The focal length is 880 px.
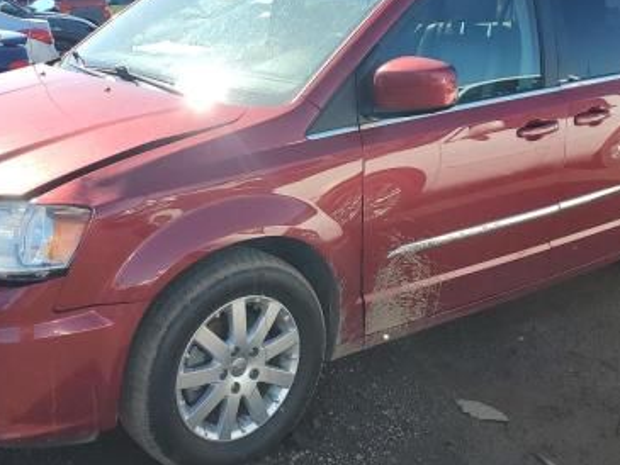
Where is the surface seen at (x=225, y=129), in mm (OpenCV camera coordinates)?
(-278, -337, 2877)

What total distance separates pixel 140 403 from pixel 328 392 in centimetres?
109

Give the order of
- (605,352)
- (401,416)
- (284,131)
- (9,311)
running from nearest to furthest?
(9,311)
(284,131)
(401,416)
(605,352)

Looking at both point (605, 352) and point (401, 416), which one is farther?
point (605, 352)

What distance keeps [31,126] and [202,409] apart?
1.11 metres

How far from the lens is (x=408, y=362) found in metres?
3.94

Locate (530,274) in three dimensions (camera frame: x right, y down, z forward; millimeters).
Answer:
(992, 187, 3950)

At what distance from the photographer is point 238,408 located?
2.99 m

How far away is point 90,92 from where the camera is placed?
10.8 feet

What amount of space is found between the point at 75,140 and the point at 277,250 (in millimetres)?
760

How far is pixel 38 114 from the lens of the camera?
306cm

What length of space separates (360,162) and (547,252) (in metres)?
1.30

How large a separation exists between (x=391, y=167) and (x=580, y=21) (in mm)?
1395

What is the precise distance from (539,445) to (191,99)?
1820 mm

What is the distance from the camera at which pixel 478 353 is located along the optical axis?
13.3ft

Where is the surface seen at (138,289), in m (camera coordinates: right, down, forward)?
(-0.51, 0.17, 2.61)

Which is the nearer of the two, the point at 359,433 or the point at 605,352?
the point at 359,433

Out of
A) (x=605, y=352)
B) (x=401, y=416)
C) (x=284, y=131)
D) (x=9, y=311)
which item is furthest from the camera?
(x=605, y=352)

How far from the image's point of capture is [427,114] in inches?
130

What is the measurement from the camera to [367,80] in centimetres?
314

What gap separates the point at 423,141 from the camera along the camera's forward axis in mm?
3265

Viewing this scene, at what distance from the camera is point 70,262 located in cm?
251
